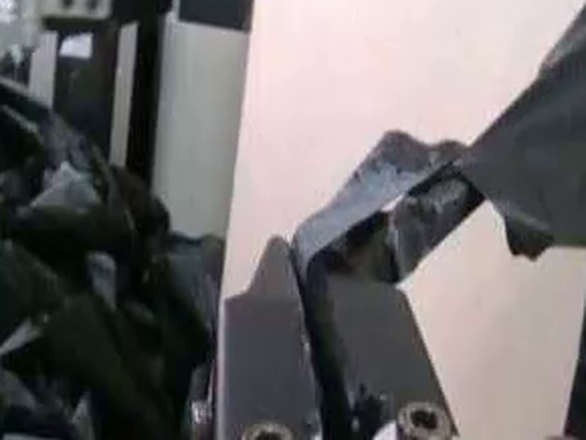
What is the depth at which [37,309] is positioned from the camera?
2.434ft

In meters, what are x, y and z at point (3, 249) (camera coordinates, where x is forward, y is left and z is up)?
(0.708, 0.327, -0.024)

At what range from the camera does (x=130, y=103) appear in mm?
1217

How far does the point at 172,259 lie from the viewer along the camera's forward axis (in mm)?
1015

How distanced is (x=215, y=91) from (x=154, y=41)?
0.178 m

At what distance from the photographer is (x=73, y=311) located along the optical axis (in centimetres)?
75.0

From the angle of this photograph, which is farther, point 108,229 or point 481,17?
point 108,229

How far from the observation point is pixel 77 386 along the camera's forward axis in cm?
76.9

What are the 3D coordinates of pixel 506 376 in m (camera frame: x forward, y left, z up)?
(0.569, -0.178, -0.100)

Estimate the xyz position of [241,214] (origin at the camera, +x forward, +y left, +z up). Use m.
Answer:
(0.815, 0.067, 0.004)

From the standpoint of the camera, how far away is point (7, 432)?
2.394 feet

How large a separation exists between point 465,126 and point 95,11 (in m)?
0.414

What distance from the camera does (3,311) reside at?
0.745 metres

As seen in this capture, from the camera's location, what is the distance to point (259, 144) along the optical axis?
0.797 m

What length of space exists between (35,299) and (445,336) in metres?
0.457

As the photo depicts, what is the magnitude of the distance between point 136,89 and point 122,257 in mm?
495

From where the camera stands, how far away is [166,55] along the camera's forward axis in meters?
1.211

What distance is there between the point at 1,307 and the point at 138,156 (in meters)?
0.543

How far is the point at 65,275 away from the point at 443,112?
1.444 feet
